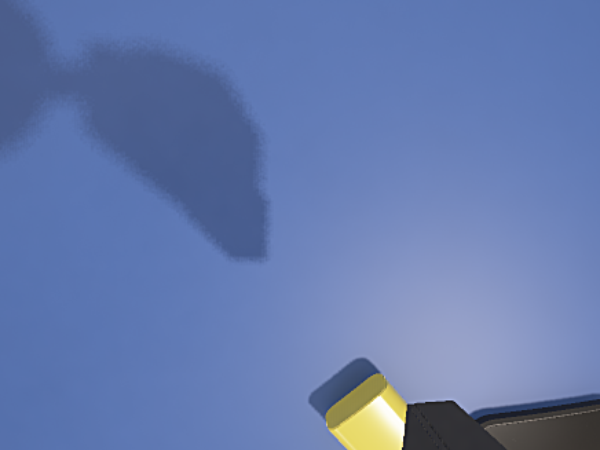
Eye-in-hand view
To get my fingers lined up with the plug at (372, 427), which way and how far do I move sideways?
=> right by 2.3 inches
In which direction and by how much should the end effector translate sideways to align with pixel (335, 59)?
=> right by 1.8 inches
How far ahead of the fingertips, along the gripper's axis, is the plug at (372, 427)?
=> ~2.7 inches
Does pointing the jaws straight at pixel (225, 77) require an upward or a downward shift in the gripper camera image?
=> up
If the gripper moves 1 inch in the direction it points, is it still short of pixel (335, 59), or not?
=> yes
How far above or below the gripper's pointing line is pixel (335, 59) in the wrist camera image?
=> up by 3.8 inches
how far forward along the gripper's pointing direction is pixel (225, 77) relative to the finger tips
=> ~3.4 inches
